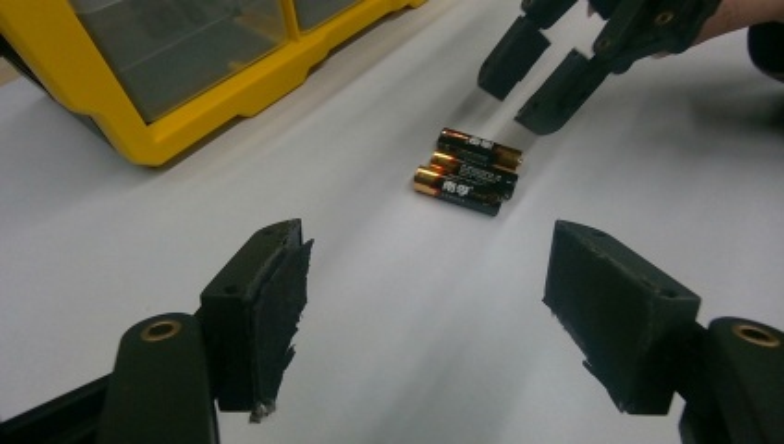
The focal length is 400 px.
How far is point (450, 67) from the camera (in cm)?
30.5
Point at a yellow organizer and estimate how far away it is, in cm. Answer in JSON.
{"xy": [161, 67], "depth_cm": 21.9}
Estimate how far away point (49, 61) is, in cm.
17.1
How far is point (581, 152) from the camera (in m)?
0.249
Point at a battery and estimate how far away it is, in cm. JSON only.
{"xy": [453, 189], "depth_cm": 21.8}
